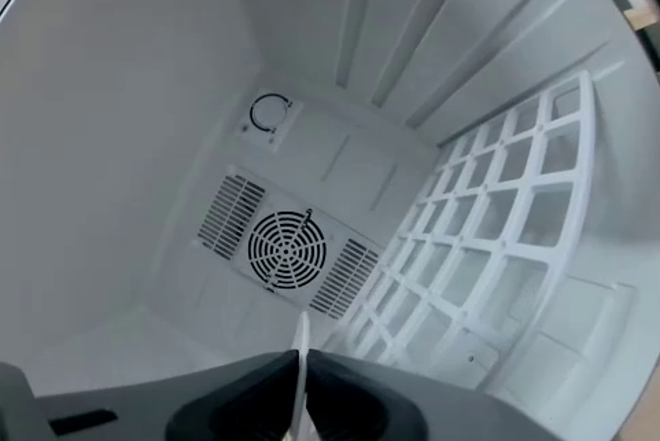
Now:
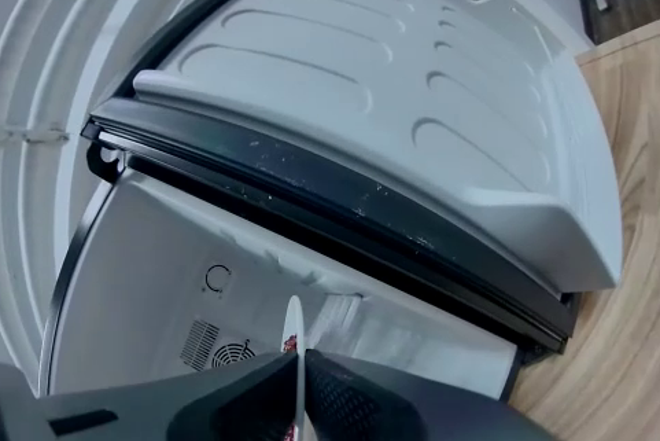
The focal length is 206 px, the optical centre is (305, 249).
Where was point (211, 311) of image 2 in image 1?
[255, 162]
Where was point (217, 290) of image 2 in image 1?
[267, 130]
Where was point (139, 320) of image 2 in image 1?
[133, 142]
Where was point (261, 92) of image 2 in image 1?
out of view
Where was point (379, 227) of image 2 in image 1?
moved
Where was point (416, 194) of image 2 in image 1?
out of view
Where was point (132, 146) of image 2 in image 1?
out of view
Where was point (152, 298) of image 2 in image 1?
[163, 109]
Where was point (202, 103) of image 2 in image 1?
out of view
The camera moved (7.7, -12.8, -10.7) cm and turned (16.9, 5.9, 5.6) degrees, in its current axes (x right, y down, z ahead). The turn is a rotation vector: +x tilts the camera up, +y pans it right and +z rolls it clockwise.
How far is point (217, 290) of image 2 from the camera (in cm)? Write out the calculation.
In image 1: (267, 130)
Lens distortion: too large to triangulate
Depth ≈ 33.1 cm
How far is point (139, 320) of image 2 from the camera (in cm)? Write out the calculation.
In image 1: (133, 142)
Lens distortion: too large to triangulate
Depth ≈ 22.8 cm
